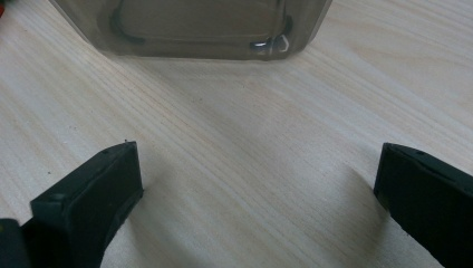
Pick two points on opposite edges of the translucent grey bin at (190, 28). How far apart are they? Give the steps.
Actual span: about 13.9 cm
Edge pixels: (76, 30), (317, 30)
Apparent span = 317 - 76 = 241 px
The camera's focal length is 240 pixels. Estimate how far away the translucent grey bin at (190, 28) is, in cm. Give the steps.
Distance from the camera = focal length * actual span / apparent span = 240 * 13.9 / 241 = 13.8 cm
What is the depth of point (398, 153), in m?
0.074
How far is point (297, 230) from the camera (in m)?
0.092
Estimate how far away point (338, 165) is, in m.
0.103
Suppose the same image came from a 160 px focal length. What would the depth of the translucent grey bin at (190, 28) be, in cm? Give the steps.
Distance from the camera = focal length * actual span / apparent span = 160 * 13.9 / 241 = 9.2 cm
